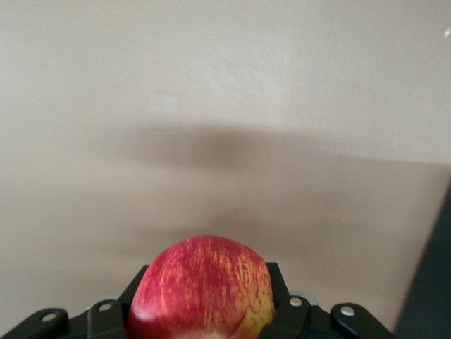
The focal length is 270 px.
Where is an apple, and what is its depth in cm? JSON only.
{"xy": [206, 289], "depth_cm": 10.4}
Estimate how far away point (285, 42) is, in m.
0.199
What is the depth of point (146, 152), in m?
0.220
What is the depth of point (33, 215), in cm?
23.3
